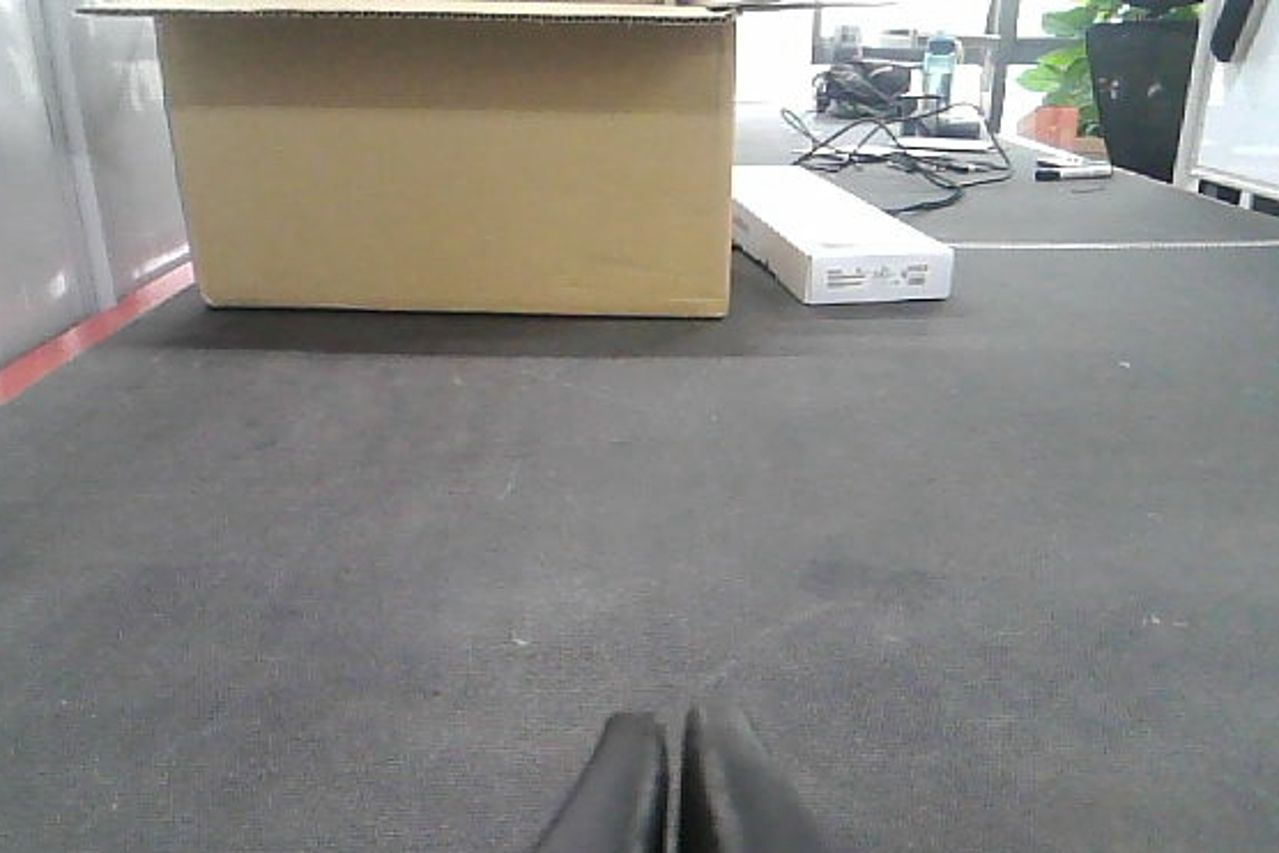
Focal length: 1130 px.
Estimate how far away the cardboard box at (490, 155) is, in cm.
90.8
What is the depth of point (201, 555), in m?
0.554
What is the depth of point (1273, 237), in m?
1.338
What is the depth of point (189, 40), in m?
0.885
